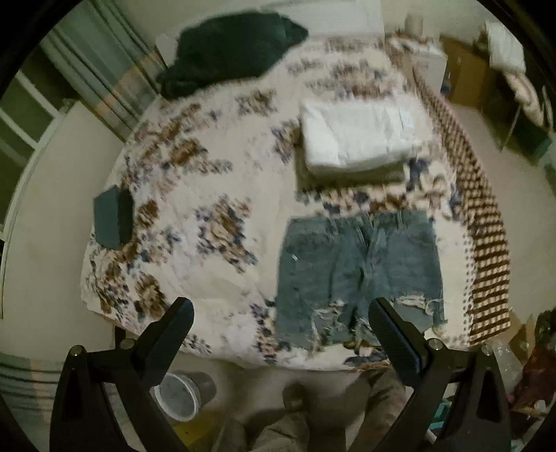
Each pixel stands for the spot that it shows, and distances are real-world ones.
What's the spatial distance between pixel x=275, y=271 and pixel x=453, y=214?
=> roughly 23.3 in
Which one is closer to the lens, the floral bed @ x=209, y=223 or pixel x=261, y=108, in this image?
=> the floral bed @ x=209, y=223
